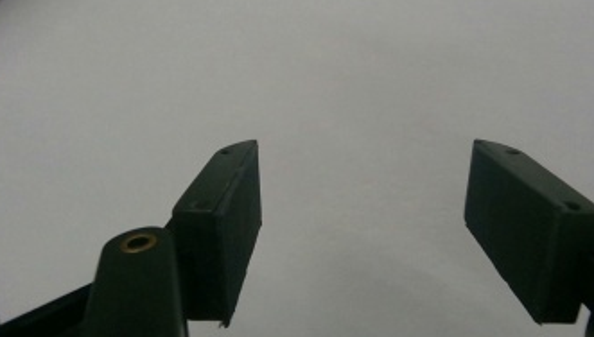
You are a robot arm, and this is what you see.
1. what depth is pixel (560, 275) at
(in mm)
Around 68 mm
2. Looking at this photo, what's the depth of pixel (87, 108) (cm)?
Around 24.2 cm
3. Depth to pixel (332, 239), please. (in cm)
Around 17.6 cm
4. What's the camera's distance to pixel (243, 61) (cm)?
Around 23.1 cm
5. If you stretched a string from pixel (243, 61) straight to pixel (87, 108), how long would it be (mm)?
Around 98 mm
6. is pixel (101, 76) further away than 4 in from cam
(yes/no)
Yes
